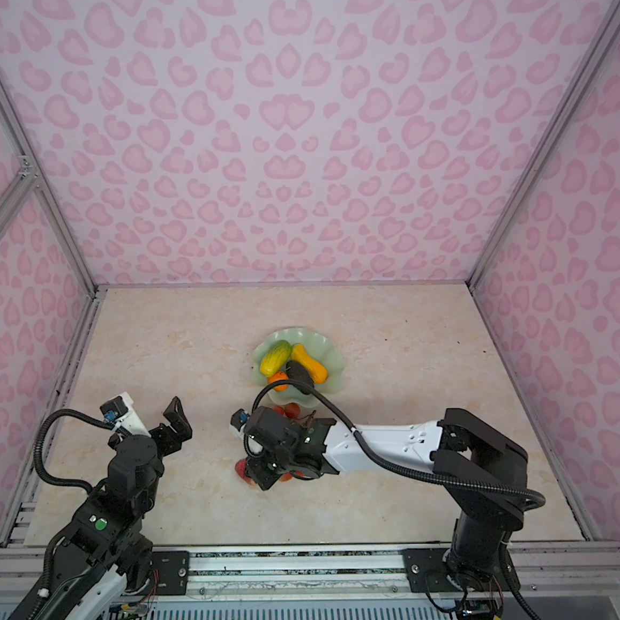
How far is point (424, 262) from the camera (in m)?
1.219
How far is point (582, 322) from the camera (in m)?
0.876
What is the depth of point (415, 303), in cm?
119.8
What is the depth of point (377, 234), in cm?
114.1
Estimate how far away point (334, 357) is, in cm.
100.1
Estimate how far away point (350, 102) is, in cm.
87.5
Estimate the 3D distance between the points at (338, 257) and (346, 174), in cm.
26.6
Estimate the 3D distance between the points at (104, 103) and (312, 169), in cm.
49.1
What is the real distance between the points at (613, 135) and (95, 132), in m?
1.078
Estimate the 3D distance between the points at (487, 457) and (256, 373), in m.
0.551
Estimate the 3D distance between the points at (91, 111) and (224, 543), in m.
0.951
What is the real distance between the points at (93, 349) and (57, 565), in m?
0.650
